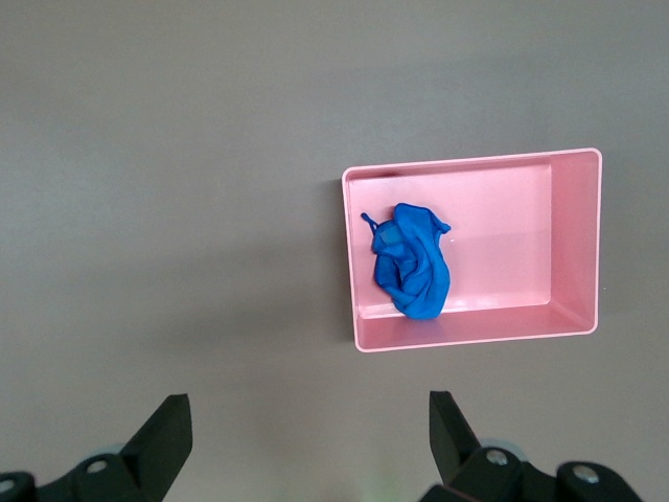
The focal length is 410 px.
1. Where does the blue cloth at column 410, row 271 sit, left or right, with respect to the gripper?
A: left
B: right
B
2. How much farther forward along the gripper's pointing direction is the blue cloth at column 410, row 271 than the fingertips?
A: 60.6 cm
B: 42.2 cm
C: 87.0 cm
B
